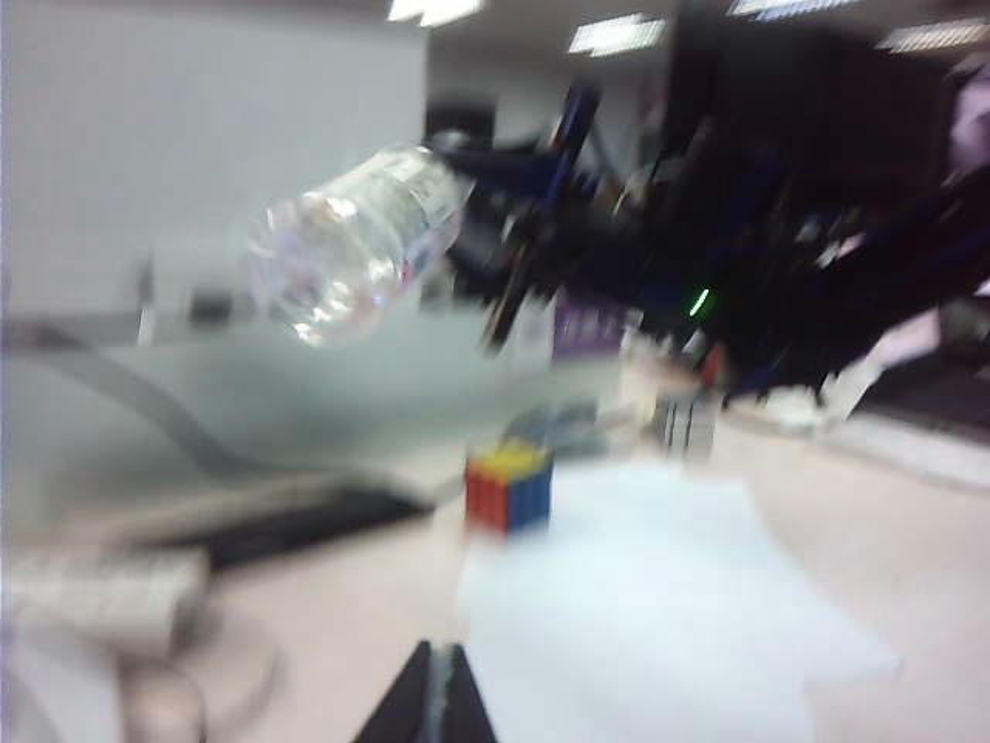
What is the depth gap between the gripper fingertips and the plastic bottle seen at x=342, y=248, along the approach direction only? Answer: Roughly 0.239 m
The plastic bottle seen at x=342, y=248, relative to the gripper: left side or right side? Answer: Left
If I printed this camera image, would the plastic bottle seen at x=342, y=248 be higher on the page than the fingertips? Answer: Yes
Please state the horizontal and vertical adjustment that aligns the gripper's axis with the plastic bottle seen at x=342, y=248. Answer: 0.068 m left, 0.025 m down
